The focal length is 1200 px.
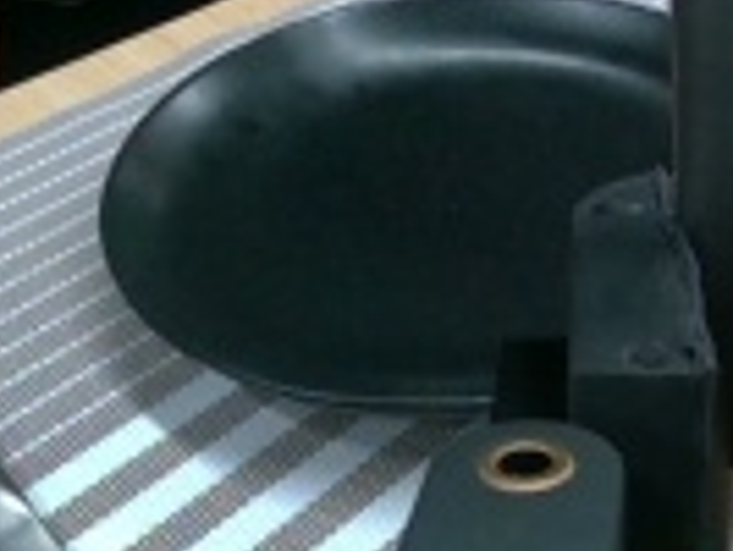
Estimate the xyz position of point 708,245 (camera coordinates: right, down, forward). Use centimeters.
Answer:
(3.1, -0.3, 10.4)

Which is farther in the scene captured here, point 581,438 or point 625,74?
point 625,74

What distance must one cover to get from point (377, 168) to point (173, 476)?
5.00 inches

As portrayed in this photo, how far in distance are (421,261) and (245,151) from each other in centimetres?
8.0

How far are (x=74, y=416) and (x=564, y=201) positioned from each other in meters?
0.15

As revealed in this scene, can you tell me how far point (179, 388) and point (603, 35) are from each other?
0.625 ft

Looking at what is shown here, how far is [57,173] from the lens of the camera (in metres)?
0.42

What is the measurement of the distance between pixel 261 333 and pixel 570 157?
0.12 m

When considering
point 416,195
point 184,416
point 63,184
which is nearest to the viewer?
point 184,416

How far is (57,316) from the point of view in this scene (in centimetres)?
36.5

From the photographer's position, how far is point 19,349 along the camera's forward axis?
1.169 feet

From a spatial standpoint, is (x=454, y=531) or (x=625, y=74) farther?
(x=625, y=74)

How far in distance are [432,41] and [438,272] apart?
11.7 cm

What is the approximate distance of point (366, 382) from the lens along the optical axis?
30.3 centimetres

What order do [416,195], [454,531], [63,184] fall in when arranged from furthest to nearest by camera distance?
[63,184] → [416,195] → [454,531]

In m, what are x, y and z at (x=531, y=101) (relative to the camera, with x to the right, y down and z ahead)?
(0.057, -0.060, 0.408)

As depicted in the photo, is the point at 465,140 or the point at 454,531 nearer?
the point at 454,531

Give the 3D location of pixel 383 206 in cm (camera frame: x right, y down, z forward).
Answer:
(0.6, -2.2, 37.8)

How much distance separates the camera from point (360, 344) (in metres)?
0.33

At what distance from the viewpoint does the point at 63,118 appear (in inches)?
17.85

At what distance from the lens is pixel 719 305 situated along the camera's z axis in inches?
4.22

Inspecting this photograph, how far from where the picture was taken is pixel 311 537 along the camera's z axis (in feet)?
0.95

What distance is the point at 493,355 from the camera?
0.32m
